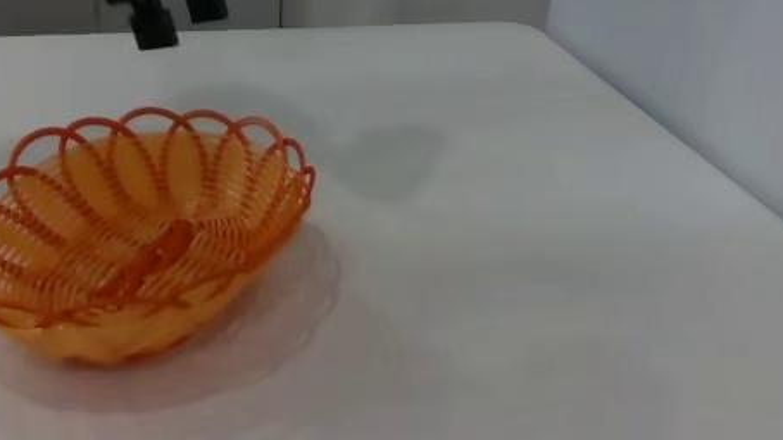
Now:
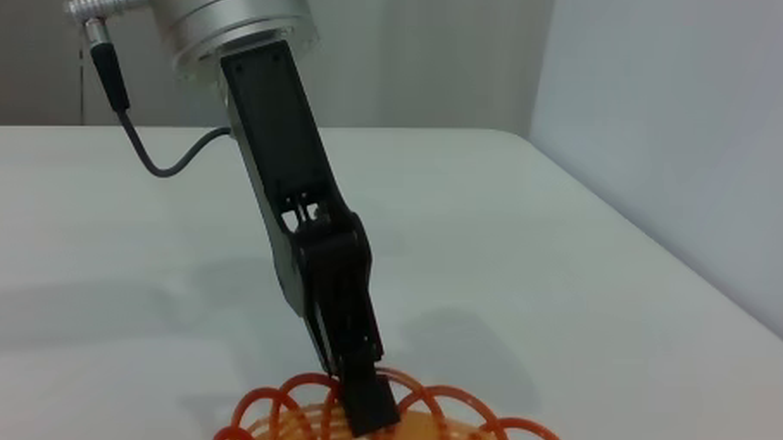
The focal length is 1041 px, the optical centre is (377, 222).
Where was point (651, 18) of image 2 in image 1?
out of view
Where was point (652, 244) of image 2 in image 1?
[673, 140]
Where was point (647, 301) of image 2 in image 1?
[665, 202]
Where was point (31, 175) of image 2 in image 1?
[17, 89]
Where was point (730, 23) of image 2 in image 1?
out of view
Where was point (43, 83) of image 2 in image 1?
out of view
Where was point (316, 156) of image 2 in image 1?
moved
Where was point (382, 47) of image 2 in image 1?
out of view
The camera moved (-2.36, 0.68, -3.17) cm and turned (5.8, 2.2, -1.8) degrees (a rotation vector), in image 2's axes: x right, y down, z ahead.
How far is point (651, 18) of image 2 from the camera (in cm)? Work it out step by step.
Same point in image 1: out of view, so can't triangulate
Depth by eye ≈ 77.0 cm
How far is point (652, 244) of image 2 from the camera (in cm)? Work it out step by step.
Same point in image 1: (673, 140)
Lens distortion: small
With the camera's turn undone = (673, 140) rotated by (-5.8, -2.2, 1.8) degrees = (630, 254)
Shift in x = 630 − 652 = -22 px
Pixels from centre = 630 − 377 = 253 px
Depth = (focal length × move right − pixels from centre × move ahead) / shift = (1041 × (-2.36) − 253 × (-3.17)) / (-22) = (-2456.76 − (-802.01)) / (-22) = -1654.75 / (-22) = 75.2 cm
